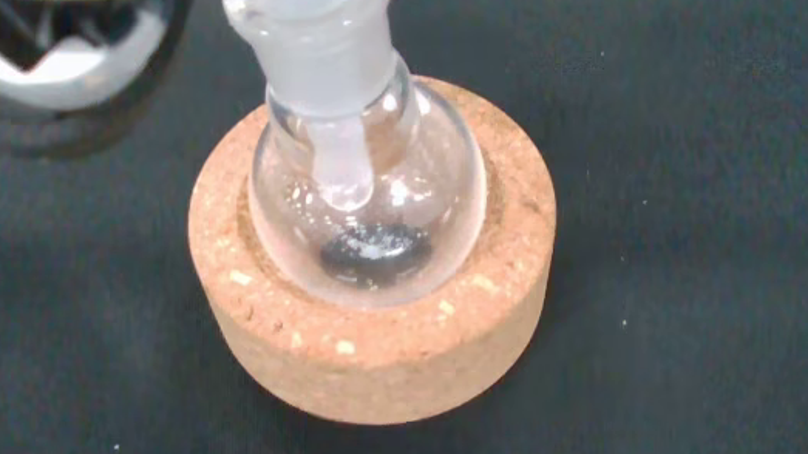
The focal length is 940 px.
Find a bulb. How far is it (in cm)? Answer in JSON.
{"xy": [366, 182], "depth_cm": 18.9}
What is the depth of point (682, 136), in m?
0.252
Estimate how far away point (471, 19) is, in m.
0.280
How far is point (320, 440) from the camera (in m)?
0.210
